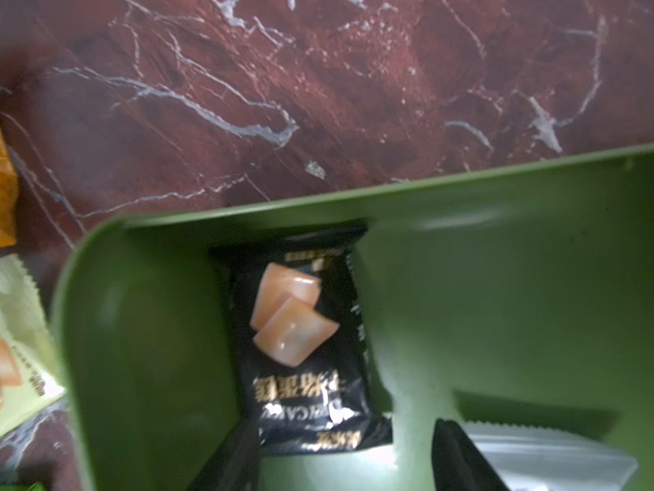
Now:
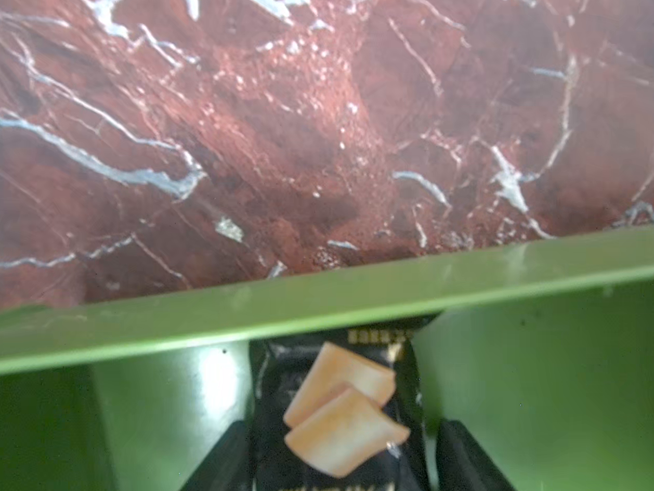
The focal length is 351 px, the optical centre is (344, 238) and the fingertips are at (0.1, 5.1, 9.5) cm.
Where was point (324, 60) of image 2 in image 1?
[389, 34]
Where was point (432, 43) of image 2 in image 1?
[477, 14]
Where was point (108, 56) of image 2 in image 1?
[231, 41]
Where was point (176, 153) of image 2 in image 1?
[277, 112]
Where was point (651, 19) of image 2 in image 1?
out of view
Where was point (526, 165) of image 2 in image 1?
[560, 111]
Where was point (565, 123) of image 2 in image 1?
[595, 74]
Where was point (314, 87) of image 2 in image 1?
[382, 56]
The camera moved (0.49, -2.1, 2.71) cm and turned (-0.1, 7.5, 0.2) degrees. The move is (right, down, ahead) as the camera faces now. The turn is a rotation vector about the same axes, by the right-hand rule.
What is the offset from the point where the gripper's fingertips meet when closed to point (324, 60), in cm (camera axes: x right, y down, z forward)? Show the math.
Match in image 1: (389, 34)
Lens distortion: small, but non-square pixels can throw off triangulation
Estimated depth ≈ 9.5 cm
Right of the camera ≈ -0.5 cm
Down from the camera ≈ -4.5 cm
From the fingertips = (right, down, depth) - fingertips = (-0.5, -4.5, 9.5) - (0.1, 5.1, 9.5) = (-0.6, -9.6, 0.0) cm
Between the fingers? no
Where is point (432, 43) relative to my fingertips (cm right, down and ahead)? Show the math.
Match in image 1: (477, 14)
Lens distortion: small, but non-square pixels can throw off triangulation
Estimated depth ≈ 9.6 cm
Right of the camera ≈ 2.4 cm
Down from the camera ≈ -5.0 cm
From the fingertips = (right, down, depth) - fingertips = (2.4, -5.0, 9.6) - (0.1, 5.1, 9.5) = (2.3, -10.1, 0.1) cm
Between the fingers? no
